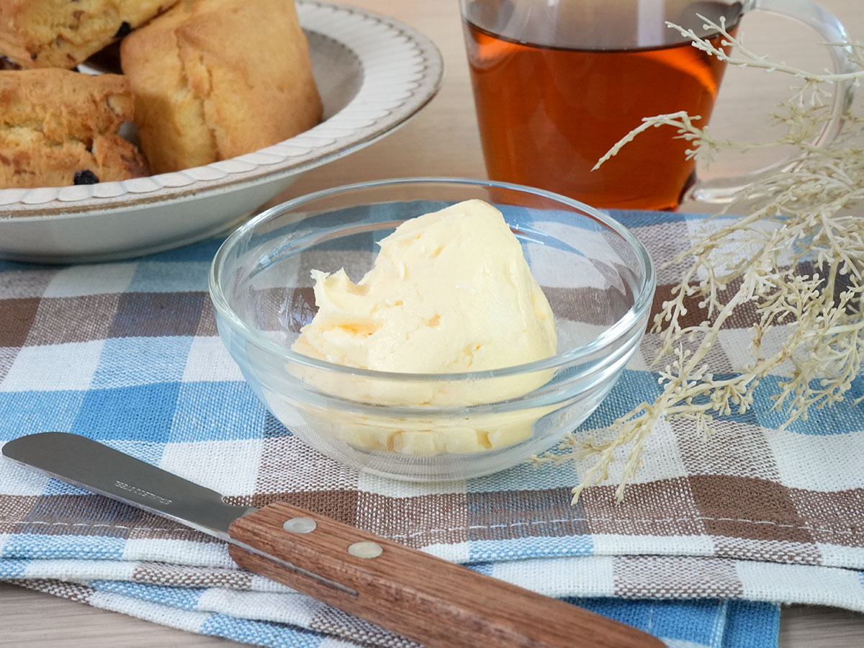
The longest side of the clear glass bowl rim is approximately 98 mm.
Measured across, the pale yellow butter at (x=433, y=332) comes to 60 mm.
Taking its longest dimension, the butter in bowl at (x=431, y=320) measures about 97 mm.
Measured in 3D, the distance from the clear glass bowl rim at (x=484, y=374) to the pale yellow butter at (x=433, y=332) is 29 mm.
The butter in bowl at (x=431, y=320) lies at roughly 304 mm from the camera.
